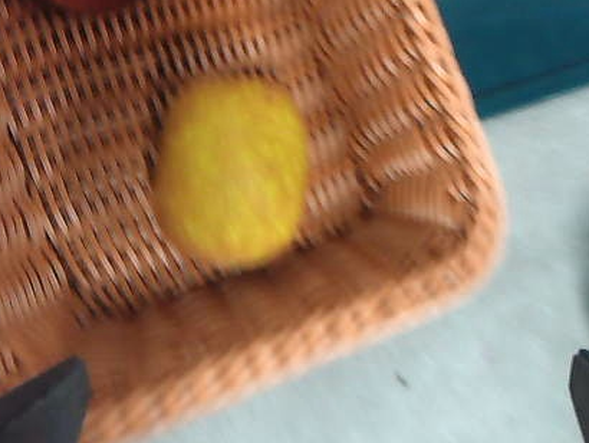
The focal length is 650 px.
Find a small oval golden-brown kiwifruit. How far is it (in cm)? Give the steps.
Position in the image: (233, 171)
Opposite edges: (230, 78), (230, 269)
Apparent size = 269 - 78 = 191 px
Real size ≈ 7.0 cm
Depth = focal length * real size / apparent size = 650 * 7.0 / 191 = 23.8 cm
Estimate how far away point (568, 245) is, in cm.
32.1
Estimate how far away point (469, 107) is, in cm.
24.2
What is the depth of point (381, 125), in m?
0.267
